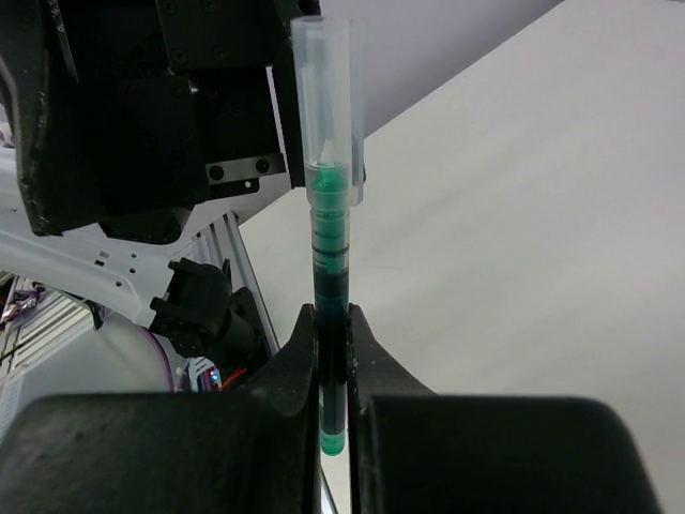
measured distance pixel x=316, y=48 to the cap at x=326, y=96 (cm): 0.9
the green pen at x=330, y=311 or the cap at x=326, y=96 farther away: green pen
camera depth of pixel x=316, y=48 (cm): 8.2
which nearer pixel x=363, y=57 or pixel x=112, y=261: pixel x=112, y=261
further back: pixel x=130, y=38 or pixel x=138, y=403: pixel x=130, y=38
